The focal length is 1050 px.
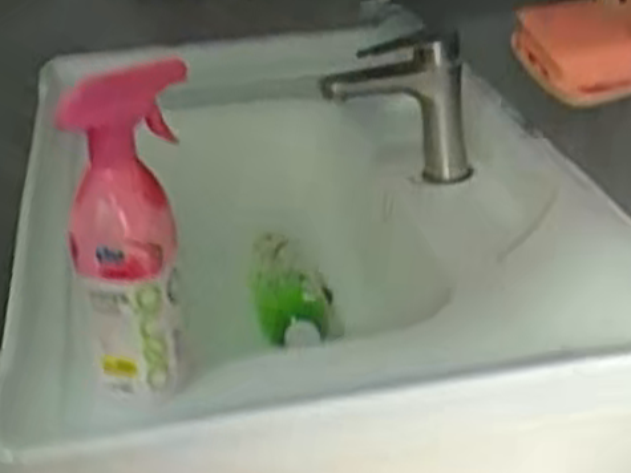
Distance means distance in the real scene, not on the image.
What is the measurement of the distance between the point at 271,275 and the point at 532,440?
37.8 centimetres

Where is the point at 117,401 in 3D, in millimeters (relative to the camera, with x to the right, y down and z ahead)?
(-135, 112, 718)

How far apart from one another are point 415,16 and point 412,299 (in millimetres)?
327

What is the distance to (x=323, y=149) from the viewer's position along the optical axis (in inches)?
42.83

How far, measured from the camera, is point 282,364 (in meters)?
0.752

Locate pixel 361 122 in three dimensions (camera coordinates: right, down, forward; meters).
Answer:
(0.045, -0.111, 1.023)

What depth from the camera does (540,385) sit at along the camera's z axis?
2.222ft

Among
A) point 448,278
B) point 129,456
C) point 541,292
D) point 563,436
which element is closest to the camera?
point 129,456

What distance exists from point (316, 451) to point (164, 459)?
94mm

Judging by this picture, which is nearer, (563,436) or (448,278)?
(563,436)

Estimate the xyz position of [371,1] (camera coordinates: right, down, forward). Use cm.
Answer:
(6.5, -27.4, 122.8)

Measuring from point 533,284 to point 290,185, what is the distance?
362 mm

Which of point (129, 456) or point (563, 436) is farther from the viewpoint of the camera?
point (563, 436)

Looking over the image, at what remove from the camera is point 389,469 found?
689 millimetres

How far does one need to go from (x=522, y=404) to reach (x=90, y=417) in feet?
0.963

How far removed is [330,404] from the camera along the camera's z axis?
657mm

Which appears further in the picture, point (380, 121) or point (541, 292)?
point (380, 121)

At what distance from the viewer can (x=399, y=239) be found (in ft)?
3.764

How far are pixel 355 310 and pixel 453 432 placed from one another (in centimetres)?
60.6

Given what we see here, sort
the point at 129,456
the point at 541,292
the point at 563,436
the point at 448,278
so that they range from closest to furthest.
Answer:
the point at 129,456
the point at 563,436
the point at 541,292
the point at 448,278

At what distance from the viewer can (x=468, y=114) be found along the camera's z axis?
3.209 ft

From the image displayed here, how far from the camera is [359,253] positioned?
1.200 meters

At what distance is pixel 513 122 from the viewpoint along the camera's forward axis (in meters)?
0.949
